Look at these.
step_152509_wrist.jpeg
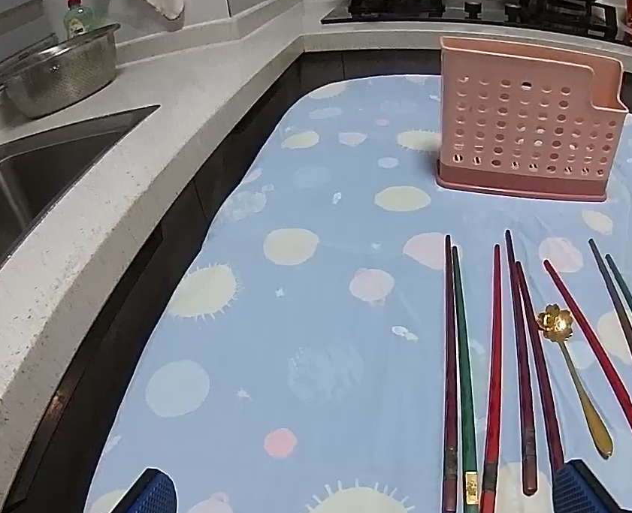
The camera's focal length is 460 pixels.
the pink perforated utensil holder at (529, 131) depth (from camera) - 393 mm.
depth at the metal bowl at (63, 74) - 718 mm.
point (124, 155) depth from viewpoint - 480 mm.
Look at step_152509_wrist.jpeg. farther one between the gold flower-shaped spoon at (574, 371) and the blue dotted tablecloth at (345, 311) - The blue dotted tablecloth.
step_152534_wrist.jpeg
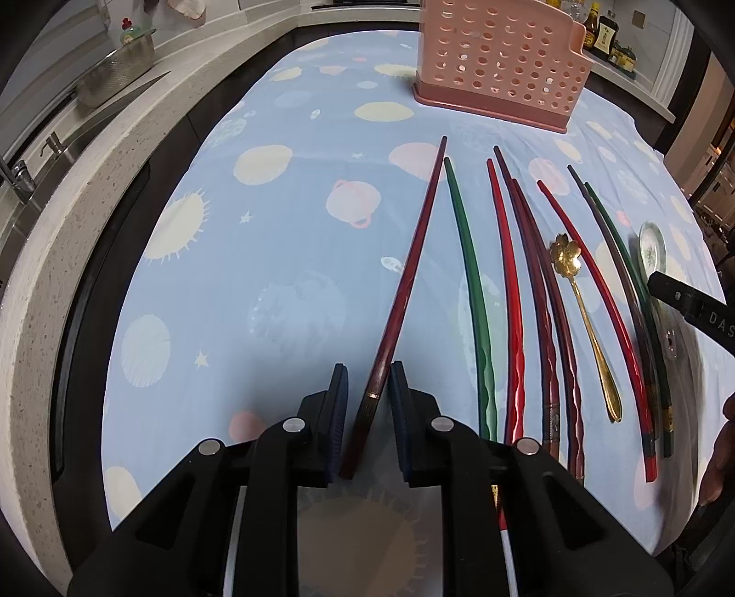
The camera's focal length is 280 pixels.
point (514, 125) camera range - 221 mm.
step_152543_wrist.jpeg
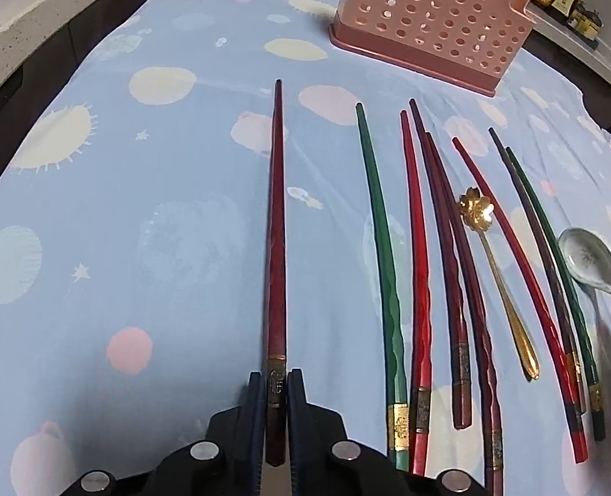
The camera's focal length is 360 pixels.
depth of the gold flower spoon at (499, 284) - 188 mm.
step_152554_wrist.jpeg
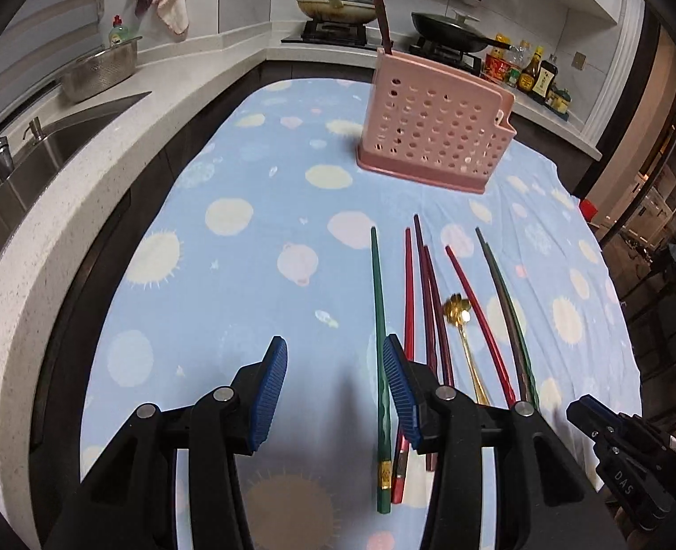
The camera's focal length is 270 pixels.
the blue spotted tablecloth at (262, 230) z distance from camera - 243 mm.
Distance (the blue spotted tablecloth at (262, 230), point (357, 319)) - 117 mm.
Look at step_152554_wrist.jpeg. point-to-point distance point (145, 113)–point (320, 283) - 349 mm.
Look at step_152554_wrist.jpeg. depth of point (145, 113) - 260 mm.
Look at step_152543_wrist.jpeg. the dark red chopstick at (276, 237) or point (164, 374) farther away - The dark red chopstick at (276, 237).
